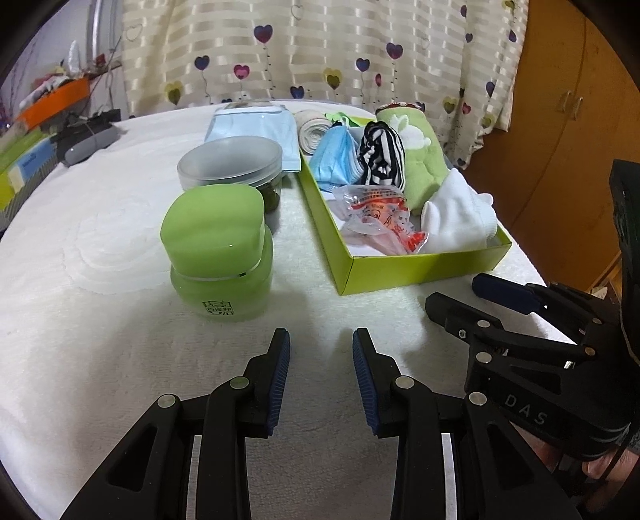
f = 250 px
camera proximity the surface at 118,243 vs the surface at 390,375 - the surface at 390,375
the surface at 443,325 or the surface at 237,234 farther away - the surface at 443,325
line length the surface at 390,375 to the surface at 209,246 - 3 in
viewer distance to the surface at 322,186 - 8 in
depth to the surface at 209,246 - 3 in
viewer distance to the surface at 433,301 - 5 in
